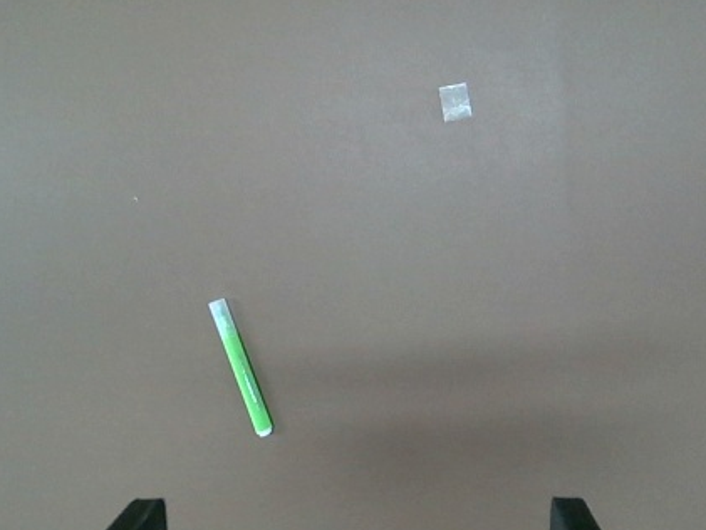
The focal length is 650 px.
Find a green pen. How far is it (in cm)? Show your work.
Pixel: (222, 317)
Endpoints: (216, 300), (266, 435)
Size in pixels = √((266 − 216)² + (435 − 300)²) = 144 px
Actual size ≈ 13.2 cm
Depth = focal length × actual size / size in pixels = 650 × 13.2 / 144 = 59.6 cm
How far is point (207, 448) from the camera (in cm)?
61.0
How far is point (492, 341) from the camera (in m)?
0.573
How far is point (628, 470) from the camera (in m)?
0.574
